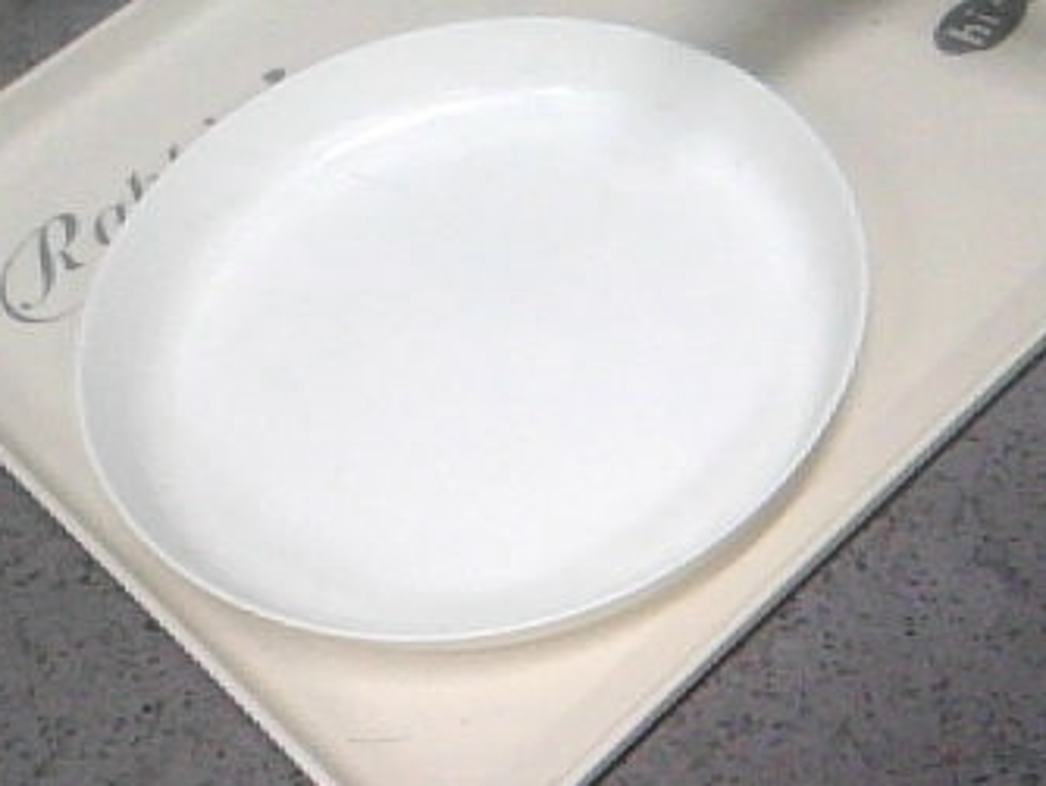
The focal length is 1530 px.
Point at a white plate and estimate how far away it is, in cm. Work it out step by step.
Position in the image: (468, 333)
Opposite edges: (84, 410), (864, 254)
Size in the image = sqrt((864 - 84)^2 + (410 - 254)^2) = 795 px
Real size: about 18.2 cm
Distance = focal length * real size / size in the image = 1530 * 18.2 / 795 = 35.0 cm
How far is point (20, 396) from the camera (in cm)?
38.0
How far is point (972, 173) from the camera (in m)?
0.38
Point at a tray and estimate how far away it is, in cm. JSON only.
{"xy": [1019, 145], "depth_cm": 38.2}
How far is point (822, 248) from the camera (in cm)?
36.1
